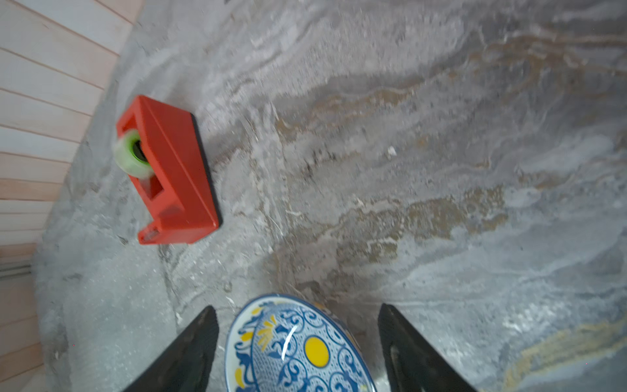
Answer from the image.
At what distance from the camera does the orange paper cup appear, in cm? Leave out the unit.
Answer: not in view
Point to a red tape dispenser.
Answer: x=169, y=169
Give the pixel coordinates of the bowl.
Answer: x=298, y=349
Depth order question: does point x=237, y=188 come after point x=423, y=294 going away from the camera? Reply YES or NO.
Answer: YES
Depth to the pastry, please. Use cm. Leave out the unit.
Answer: no pastry visible
